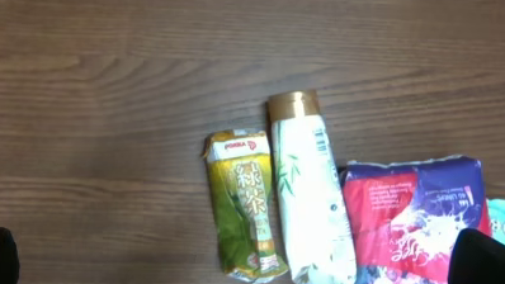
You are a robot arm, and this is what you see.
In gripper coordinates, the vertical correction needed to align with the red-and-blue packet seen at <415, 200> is 16.1 cm down.
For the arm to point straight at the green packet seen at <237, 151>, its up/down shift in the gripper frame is 12.8 cm down.
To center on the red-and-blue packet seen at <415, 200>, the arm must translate right.
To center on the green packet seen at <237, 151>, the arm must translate right.
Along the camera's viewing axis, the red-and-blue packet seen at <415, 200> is 36.1 cm out.
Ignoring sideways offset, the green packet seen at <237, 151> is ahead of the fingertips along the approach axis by 24.6 cm.
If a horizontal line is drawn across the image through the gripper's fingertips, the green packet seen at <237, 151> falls above it.
